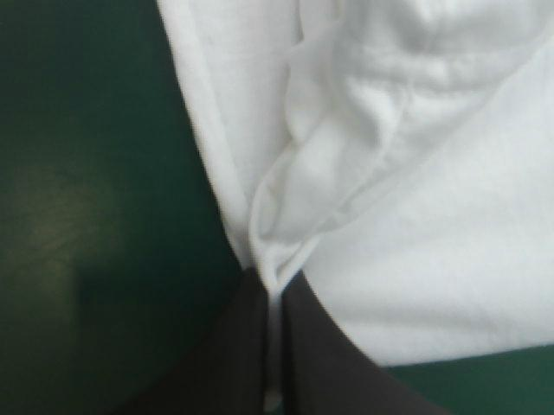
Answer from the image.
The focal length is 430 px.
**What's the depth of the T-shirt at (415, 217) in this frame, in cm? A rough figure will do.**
The T-shirt at (415, 217) sits about 12 centimetres away.

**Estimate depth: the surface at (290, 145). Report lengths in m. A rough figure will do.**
Looks like 0.11 metres.

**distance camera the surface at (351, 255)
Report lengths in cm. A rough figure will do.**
That's 11 centimetres.

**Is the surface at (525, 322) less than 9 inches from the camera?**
Yes

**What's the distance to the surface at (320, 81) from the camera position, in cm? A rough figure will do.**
Somewhere near 11 centimetres.

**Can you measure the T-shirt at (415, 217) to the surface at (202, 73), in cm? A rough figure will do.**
Best guess: 7 centimetres.

